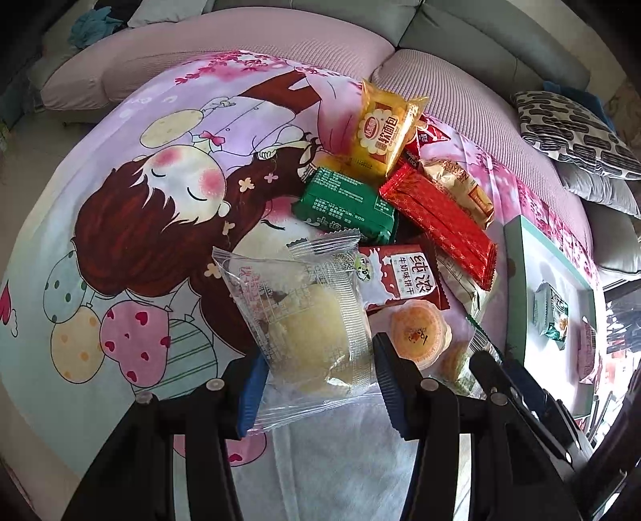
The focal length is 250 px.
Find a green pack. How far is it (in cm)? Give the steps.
Pixel: (335, 201)
Edges: (305, 191), (394, 226)
Size in the image = √((394 − 305)² + (226 − 191)²) = 96 px
Physical size ≈ 7.0 cm
Depth = focal length × physical size ÷ size in the image = 250 × 7.0 ÷ 96 = 18.2 cm
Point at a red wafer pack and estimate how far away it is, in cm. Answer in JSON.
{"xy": [410, 192], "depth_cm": 18.3}
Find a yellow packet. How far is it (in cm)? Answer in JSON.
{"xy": [388, 116], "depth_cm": 16.4}
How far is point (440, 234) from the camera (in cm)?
17.5
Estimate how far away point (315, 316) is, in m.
0.098
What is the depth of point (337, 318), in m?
0.099
